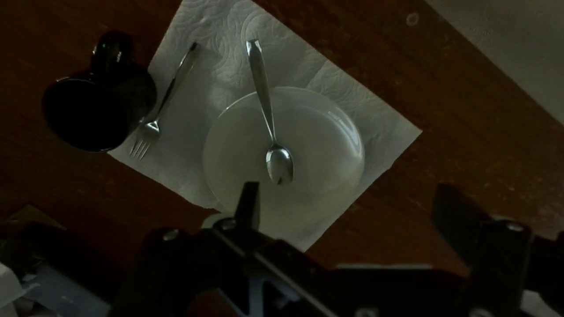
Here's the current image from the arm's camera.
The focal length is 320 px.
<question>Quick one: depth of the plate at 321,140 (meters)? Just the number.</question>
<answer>0.433</answer>
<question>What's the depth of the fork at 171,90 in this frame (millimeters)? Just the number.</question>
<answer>408</answer>
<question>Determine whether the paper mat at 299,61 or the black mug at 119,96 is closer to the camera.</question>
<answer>black mug</answer>
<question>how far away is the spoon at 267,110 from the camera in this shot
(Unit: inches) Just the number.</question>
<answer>15.7</answer>
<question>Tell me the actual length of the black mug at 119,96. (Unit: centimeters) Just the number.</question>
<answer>11.8</answer>
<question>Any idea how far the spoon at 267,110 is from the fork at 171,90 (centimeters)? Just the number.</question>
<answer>12.5</answer>
